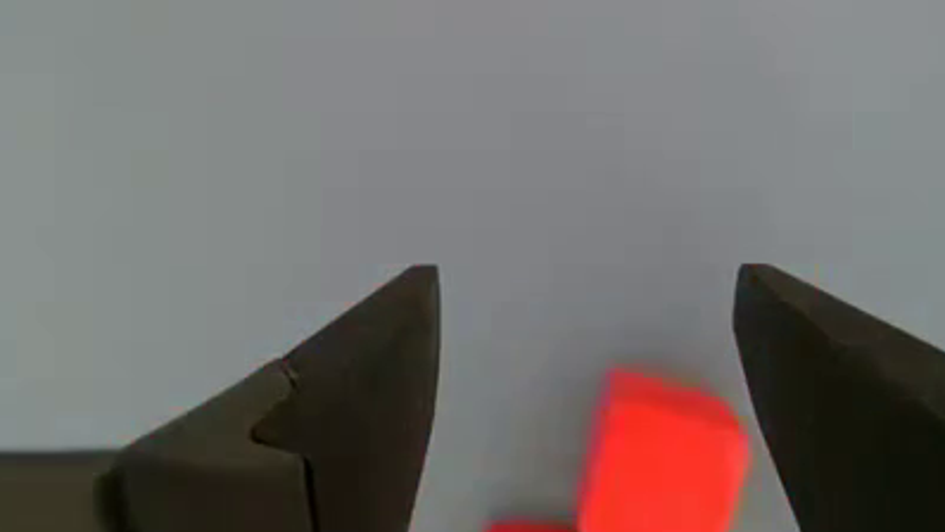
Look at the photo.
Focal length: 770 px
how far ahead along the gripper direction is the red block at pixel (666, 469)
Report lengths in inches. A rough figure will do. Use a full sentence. The fingertips would draw level with the red block at pixel (666, 469) after a forward move of 1 in.
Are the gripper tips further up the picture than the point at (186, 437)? Yes.
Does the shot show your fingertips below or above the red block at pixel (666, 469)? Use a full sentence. In the shot, the fingertips are above the red block at pixel (666, 469).
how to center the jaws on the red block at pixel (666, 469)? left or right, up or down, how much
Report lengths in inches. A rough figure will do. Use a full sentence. To aim the arm at the red block at pixel (666, 469), jog it 1 in right and 2 in down.
